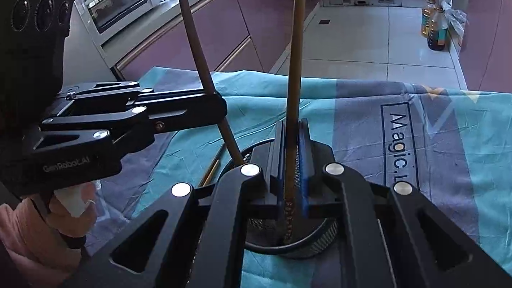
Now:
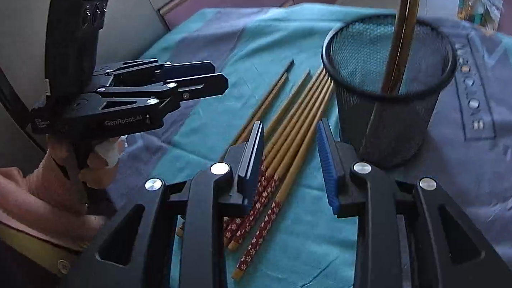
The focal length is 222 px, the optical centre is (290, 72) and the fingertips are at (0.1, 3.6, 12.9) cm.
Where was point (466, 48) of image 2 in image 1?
[403, 120]
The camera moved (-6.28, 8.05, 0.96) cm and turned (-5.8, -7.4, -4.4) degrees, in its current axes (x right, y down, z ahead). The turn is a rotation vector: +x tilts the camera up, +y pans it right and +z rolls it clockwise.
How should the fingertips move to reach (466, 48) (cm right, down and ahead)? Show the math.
Same point in image 1: (403, 120)
Lens distortion: too large to triangulate
Depth by eye: about 22.9 cm
Right of the camera: about 23.8 cm
Down from the camera: about -3.3 cm
Offset = (right, down, depth) - fingertips = (23.8, -3.3, 22.9) - (0.1, 3.6, 12.9) = (23.7, -6.9, 10.0) cm
Between the fingers? no
